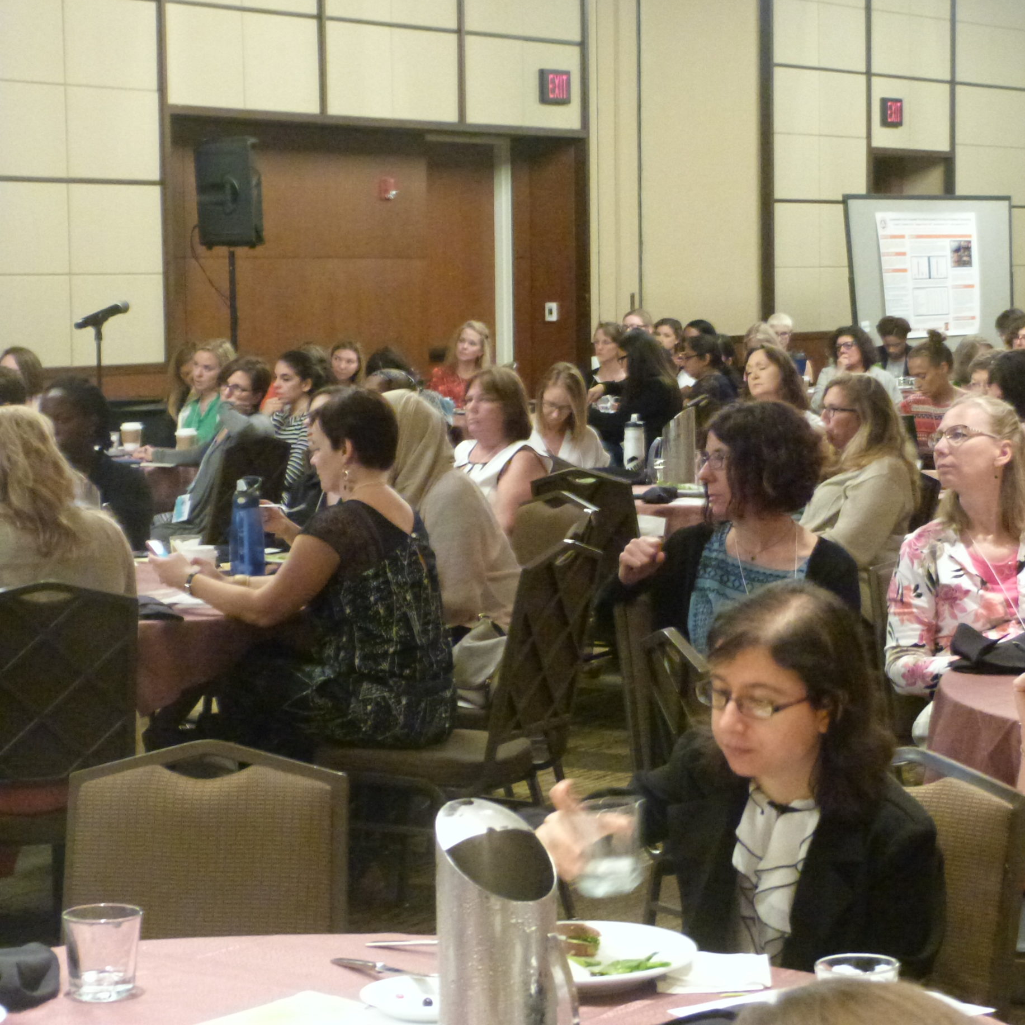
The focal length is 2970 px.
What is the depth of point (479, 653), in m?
7.572
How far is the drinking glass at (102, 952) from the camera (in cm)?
342.1
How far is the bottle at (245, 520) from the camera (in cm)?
797.6
